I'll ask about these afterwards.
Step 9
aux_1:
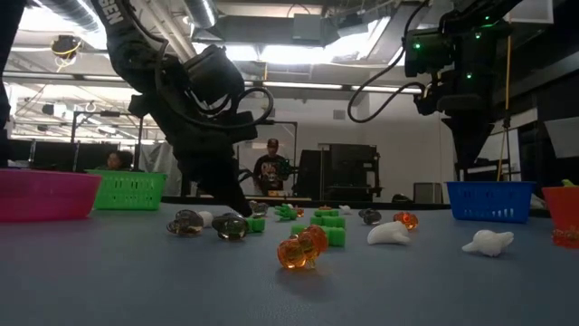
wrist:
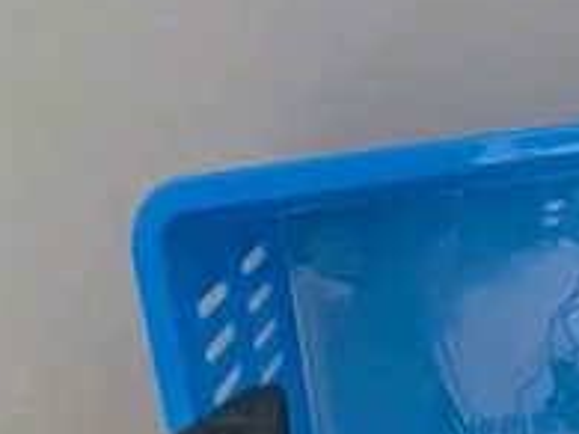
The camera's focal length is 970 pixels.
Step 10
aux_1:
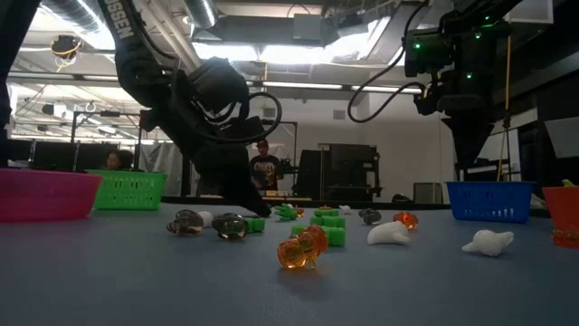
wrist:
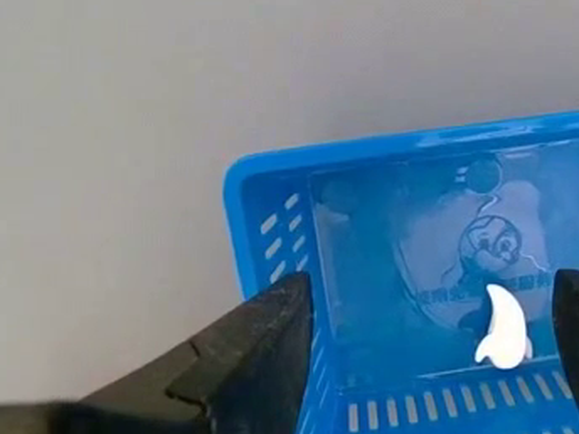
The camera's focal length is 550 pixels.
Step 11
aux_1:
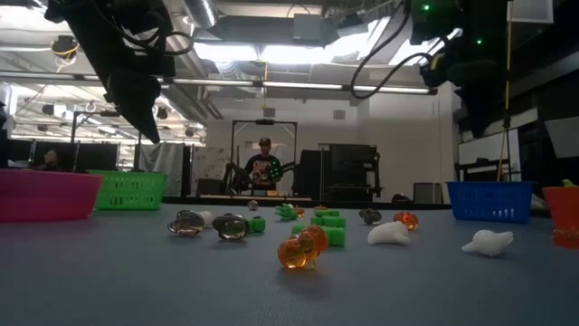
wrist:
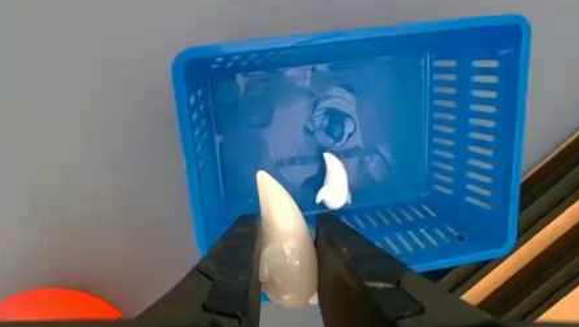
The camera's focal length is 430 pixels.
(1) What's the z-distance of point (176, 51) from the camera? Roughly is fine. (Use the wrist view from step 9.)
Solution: 185 millimetres
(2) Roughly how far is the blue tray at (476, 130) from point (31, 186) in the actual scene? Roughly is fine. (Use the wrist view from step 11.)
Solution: 227 millimetres
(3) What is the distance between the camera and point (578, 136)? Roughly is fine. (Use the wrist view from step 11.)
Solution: 282 millimetres
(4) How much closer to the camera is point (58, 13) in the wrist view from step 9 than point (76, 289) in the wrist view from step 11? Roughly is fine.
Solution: 41 millimetres
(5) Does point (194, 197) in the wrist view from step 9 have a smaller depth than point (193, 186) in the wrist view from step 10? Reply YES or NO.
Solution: YES
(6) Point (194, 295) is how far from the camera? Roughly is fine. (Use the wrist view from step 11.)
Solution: 64 millimetres
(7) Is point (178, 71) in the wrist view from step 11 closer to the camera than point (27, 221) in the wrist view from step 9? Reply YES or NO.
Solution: YES
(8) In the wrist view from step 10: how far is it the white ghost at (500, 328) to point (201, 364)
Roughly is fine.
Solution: 149 millimetres
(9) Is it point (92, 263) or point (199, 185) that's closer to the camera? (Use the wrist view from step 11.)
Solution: point (199, 185)
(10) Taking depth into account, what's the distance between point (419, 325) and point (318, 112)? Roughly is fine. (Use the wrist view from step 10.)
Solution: 85 millimetres
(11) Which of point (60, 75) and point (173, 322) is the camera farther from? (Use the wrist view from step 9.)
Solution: point (60, 75)
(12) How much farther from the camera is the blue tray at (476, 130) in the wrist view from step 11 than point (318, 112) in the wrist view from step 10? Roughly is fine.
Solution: 42 millimetres
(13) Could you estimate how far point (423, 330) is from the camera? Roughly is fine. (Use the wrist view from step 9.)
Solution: 191 millimetres
